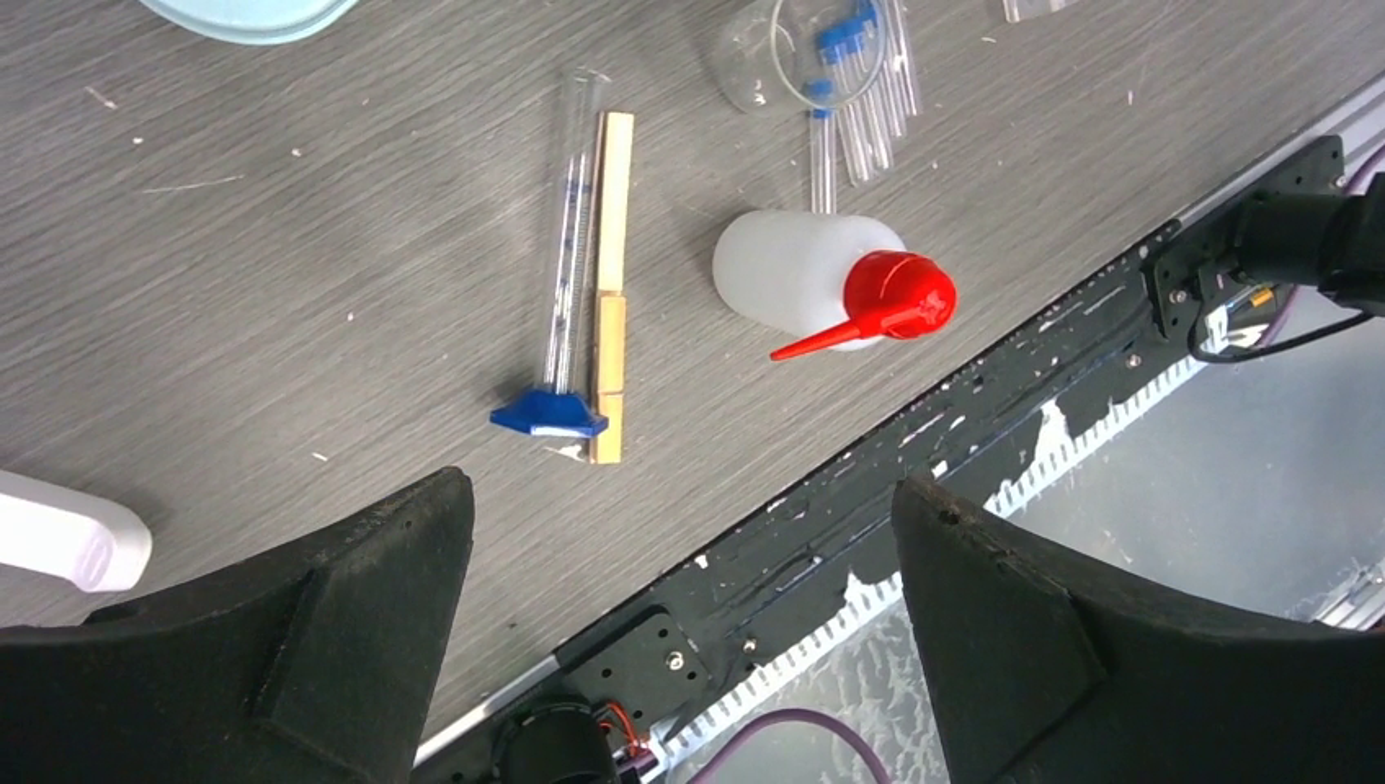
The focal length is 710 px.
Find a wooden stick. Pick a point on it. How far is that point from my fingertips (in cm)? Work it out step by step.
Where the fingertips would meet: at (680, 481), depth ≈ 14.9 cm
Wooden stick: at (618, 147), depth ≈ 33.7 cm
Forward = object depth − fingertip depth = 33.7 − 14.9 = 18.8 cm
Right of the fingertips ≈ -3.3 cm
Down from the fingertips ≈ -13.7 cm
Straight-line distance = √(forward² + right² + down²) = √(18.8² + (-3.3)² + (-13.7)²) = 23.5 cm
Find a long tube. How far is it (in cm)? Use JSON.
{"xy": [583, 85], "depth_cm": 33.1}
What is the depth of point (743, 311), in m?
0.365
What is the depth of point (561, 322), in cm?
35.6
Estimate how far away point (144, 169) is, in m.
0.282
